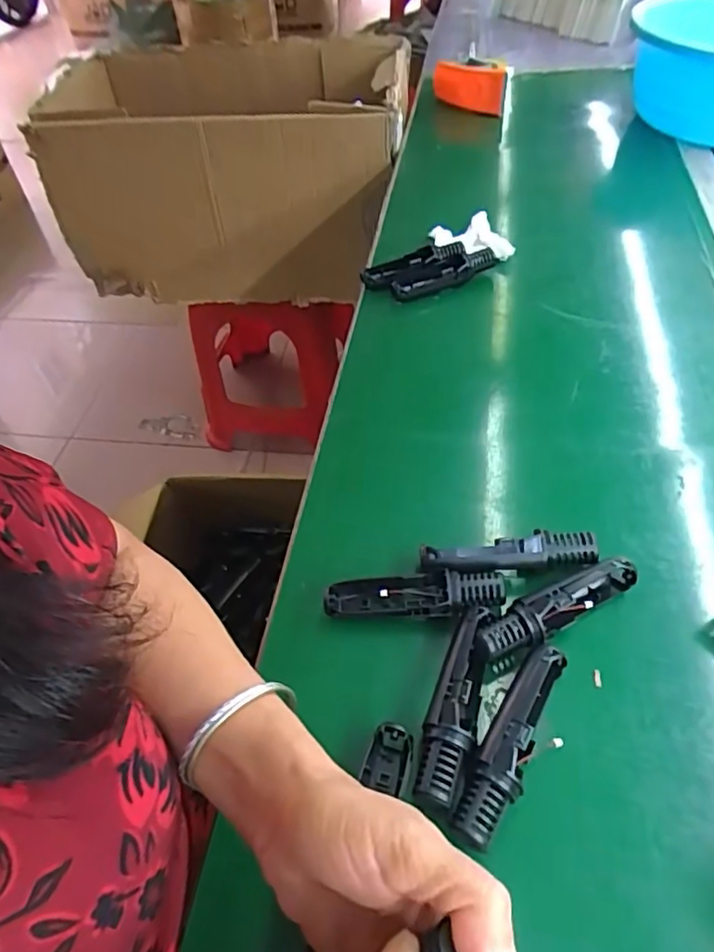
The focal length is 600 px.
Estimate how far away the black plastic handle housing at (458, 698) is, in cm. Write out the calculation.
Edges: (470, 607), (437, 812)
True size ~ 12.6 cm
Size in the image = sqrt((470 - 437)**2 + (812 - 607)**2) = 208 px
Distance = focal length * true size / size in the image = 600 * 12.6 / 208 = 36.3 cm
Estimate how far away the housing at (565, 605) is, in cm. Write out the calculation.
Edges: (477, 654), (626, 559)
True size ~ 11.8 cm
Size in the image = sqrt((626 - 477)**2 + (654 - 559)**2) = 177 px
Distance = focal length * true size / size in the image = 600 * 11.8 / 177 = 40.0 cm
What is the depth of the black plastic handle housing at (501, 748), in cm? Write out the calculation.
Edges: (548, 646), (468, 847)
True size ~ 12.6 cm
Size in the image = sqrt((548 - 468)**2 + (847 - 646)**2) = 216 px
Distance = focal length * true size / size in the image = 600 * 12.6 / 216 = 35.0 cm
